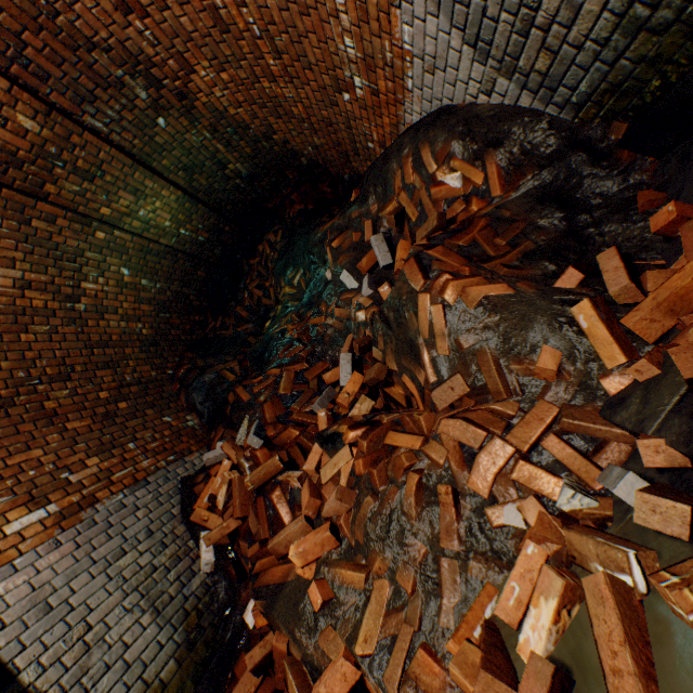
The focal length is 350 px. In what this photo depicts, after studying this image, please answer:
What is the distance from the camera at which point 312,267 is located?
4535mm

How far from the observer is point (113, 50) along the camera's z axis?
3.06 m

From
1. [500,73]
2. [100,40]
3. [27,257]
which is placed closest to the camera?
[500,73]

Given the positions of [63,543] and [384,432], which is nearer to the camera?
[384,432]

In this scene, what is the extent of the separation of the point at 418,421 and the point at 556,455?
79 centimetres

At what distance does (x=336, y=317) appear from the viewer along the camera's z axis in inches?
150

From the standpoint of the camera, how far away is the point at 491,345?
1907mm

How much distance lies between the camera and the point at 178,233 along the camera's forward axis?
207 inches

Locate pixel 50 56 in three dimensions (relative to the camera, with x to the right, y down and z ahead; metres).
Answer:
(-2.47, -2.41, 2.89)

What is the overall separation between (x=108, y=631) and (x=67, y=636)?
0.81ft

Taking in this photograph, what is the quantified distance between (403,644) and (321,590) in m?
0.52

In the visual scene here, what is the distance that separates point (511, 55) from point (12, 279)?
15.4 ft

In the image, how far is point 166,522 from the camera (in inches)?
136

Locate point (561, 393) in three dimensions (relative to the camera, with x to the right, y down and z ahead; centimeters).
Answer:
(105, 23, 169)

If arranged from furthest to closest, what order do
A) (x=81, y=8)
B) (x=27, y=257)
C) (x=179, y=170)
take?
(x=179, y=170) > (x=27, y=257) > (x=81, y=8)

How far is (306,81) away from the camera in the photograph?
356cm

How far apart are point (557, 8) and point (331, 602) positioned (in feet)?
10.5

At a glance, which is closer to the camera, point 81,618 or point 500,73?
point 500,73

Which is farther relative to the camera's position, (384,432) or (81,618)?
(81,618)

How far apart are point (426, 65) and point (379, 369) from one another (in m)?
2.25

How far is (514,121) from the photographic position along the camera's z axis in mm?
2285

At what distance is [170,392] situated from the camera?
17.0 feet

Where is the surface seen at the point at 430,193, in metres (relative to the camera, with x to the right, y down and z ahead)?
(0.72, -1.31, 2.96)
